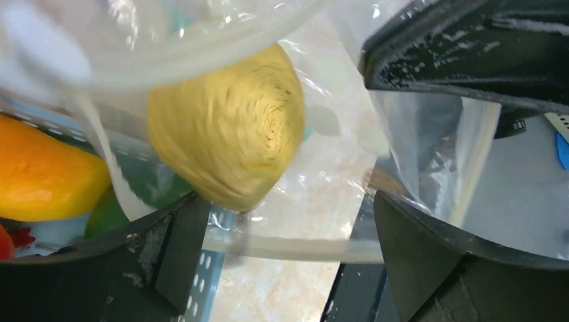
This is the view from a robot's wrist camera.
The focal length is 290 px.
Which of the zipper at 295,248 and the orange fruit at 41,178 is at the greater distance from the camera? The zipper is farther.
